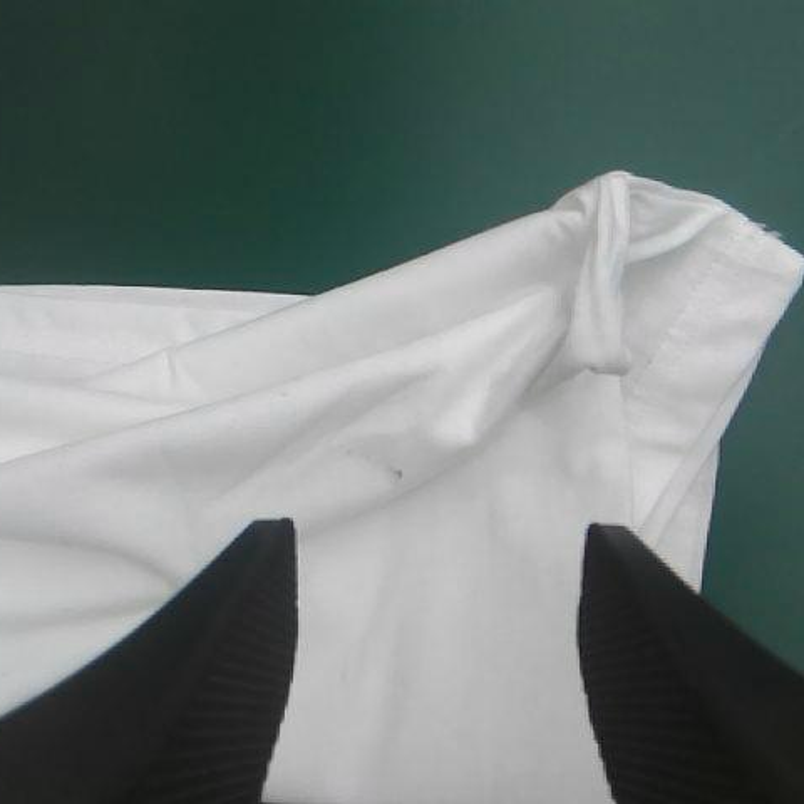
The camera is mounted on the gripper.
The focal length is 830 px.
A puck slides from the stitched sleeve hem near (699, 283) horizontally toward the right border of the image. Will it go over the image's central vertical line?
Answer: No
If this photo were printed mirror-reversed across a two-page spread, which page would the stitched sleeve hem near (699, 283) be on, left or right?
Answer: Left
